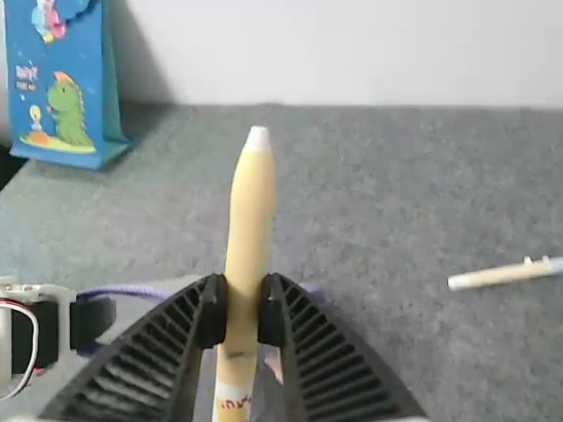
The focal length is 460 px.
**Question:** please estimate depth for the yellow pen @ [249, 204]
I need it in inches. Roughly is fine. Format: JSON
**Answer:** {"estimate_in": 5}

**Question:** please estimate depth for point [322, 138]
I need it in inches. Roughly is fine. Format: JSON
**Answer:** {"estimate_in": 23}

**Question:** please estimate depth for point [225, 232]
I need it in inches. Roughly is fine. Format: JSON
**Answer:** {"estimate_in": 20}

